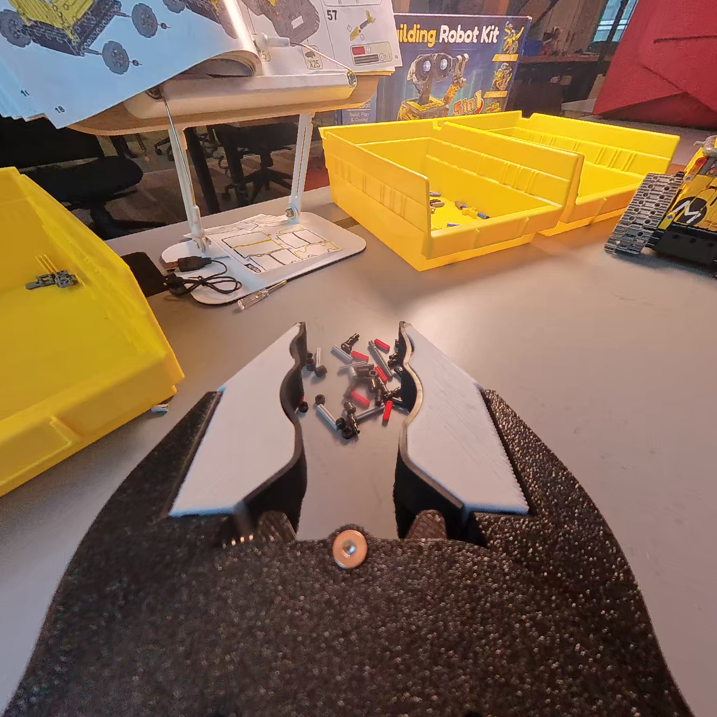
From where the picture was taken, pixel <565, 533> is about 58 millimetres away.
In this photo, of pixel <95, 143> and pixel <353, 264>, the one closer to the camera is pixel <353, 264>.
Pixel <413, 54> sits 481 millimetres from the camera.
Along the camera's viewing axis, pixel <565, 244> is 415 millimetres out.
